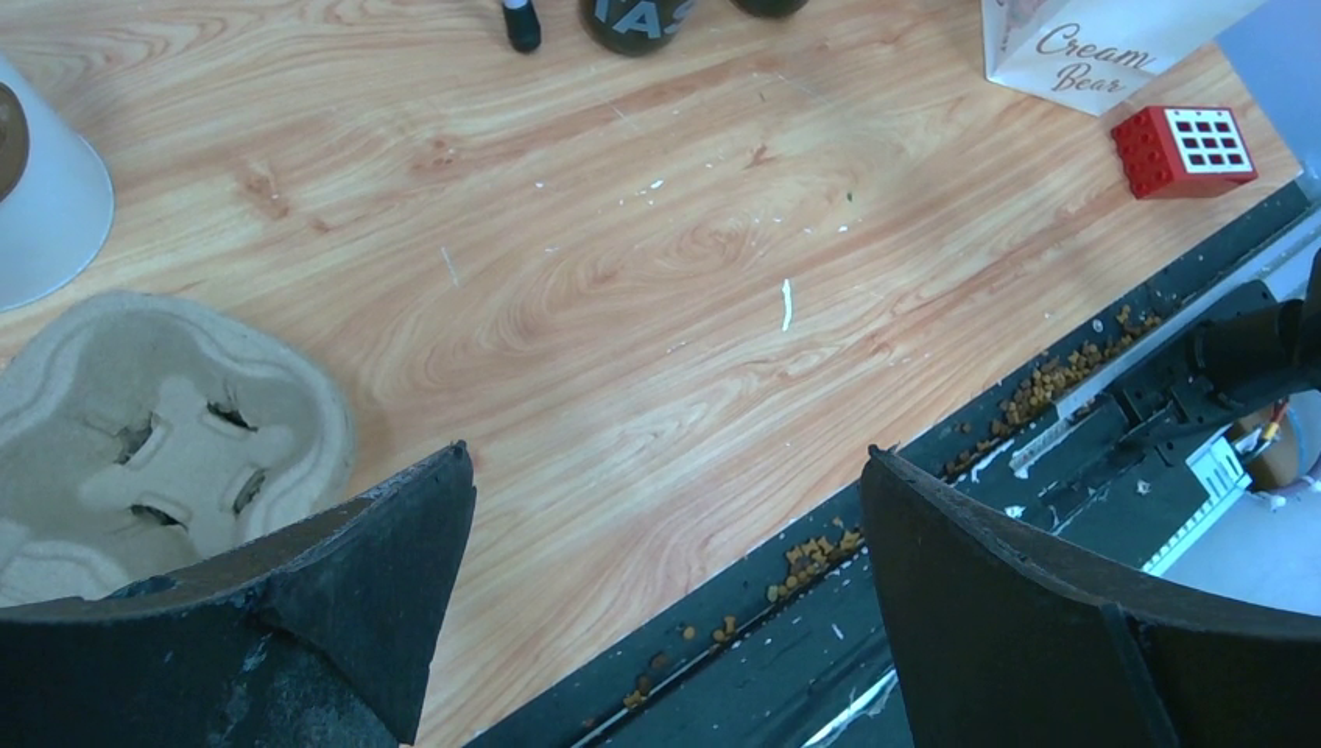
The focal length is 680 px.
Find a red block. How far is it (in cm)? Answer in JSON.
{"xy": [1186, 156], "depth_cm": 50.6}
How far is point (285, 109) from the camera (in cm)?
35.2
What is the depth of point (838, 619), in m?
0.371
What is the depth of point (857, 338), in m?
0.420
